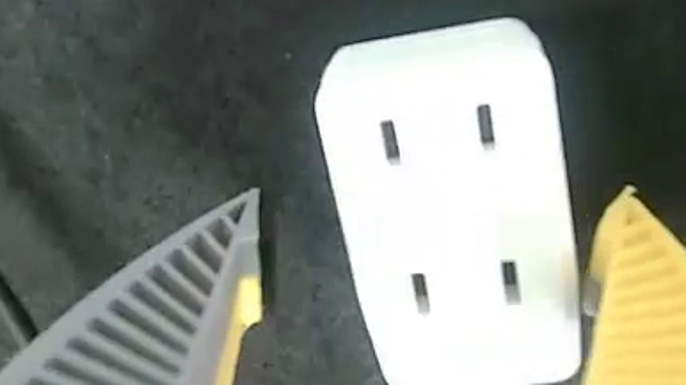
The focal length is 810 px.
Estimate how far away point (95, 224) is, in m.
0.131
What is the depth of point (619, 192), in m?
0.119
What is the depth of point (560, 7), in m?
0.112
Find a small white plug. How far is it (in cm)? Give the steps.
Location: (441, 125)
Opposite edges: (347, 241), (570, 202)
Size in pixels = √((570 − 347)² + (241 − 202)²) = 226 px
True size ≈ 2.9 cm
Depth = focal length × true size / size in pixels = 810 × 2.9 / 226 = 10.4 cm
